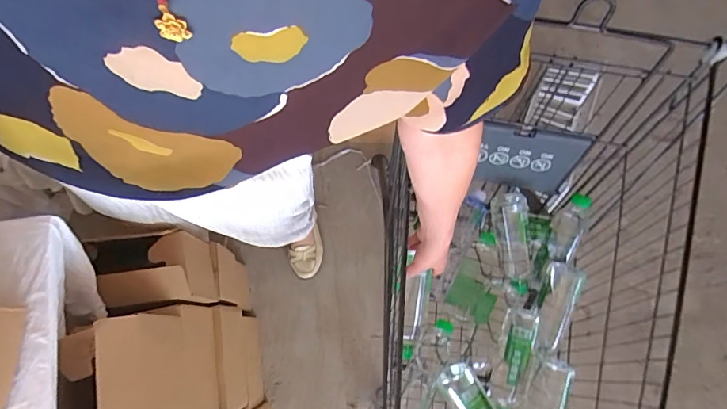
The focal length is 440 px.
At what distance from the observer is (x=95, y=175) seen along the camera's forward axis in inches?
15.22

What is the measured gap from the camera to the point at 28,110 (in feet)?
1.092

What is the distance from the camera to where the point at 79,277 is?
2.410ft

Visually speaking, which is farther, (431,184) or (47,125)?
(431,184)

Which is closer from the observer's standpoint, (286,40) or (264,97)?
(286,40)

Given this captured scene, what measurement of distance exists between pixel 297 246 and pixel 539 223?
2.227 feet

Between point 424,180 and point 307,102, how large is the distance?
0.228m

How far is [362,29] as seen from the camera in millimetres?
269

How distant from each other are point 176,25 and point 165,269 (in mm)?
660

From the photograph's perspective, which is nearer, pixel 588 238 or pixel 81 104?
pixel 81 104

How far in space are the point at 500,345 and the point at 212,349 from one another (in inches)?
23.02

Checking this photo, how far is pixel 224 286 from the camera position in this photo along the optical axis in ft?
3.340

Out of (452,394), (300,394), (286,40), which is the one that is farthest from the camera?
(300,394)

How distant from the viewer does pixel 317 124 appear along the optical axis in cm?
36.5

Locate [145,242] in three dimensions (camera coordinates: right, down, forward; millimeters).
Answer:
(-412, 71, 833)

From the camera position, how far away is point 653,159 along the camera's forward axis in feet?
2.293

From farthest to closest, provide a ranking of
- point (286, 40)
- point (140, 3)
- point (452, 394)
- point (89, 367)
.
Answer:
point (452, 394) > point (89, 367) > point (286, 40) > point (140, 3)

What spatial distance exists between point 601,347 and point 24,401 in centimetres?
82.3

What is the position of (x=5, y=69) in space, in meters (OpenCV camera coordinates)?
(-0.238, -0.090, 0.294)

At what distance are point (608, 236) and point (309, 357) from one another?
858 millimetres

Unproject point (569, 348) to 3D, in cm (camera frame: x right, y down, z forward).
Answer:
(37.4, 26.1, 80.1)

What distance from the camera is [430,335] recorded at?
82.9 cm

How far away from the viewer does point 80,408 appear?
0.644 metres
